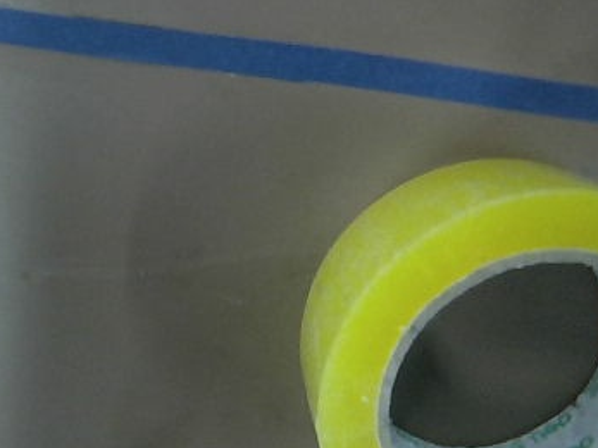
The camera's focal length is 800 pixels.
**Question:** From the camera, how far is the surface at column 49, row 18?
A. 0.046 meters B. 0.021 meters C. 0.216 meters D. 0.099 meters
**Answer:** C

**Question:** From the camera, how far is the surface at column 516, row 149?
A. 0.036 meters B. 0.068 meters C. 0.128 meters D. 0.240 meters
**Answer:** D

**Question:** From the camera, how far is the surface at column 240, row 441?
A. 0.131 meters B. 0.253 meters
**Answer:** B

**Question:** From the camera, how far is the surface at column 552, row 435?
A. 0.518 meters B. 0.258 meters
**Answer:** B

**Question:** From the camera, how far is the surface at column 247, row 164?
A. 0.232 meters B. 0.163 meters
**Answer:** A

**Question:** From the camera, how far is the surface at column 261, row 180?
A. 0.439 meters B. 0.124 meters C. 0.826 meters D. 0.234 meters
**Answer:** D

